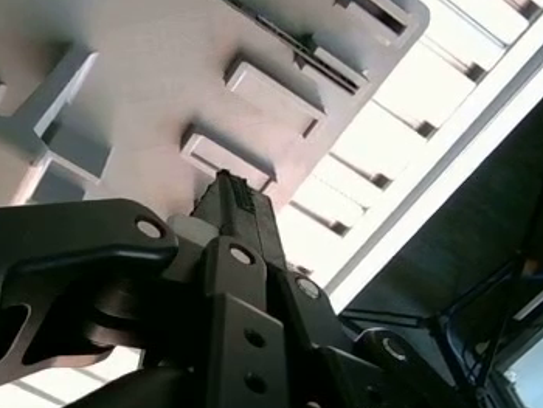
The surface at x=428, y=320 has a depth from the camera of 1.4 m.
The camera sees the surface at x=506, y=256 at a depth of 1.4 m.
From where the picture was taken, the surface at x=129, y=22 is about 0.3 m away.
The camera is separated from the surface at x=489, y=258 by 1.4 m.
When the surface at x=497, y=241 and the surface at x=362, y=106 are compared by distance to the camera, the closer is the surface at x=362, y=106.
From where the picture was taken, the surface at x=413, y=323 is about 1.4 m away.
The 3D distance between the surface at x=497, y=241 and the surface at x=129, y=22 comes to 1.2 m.
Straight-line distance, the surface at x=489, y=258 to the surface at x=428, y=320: 0.2 m.
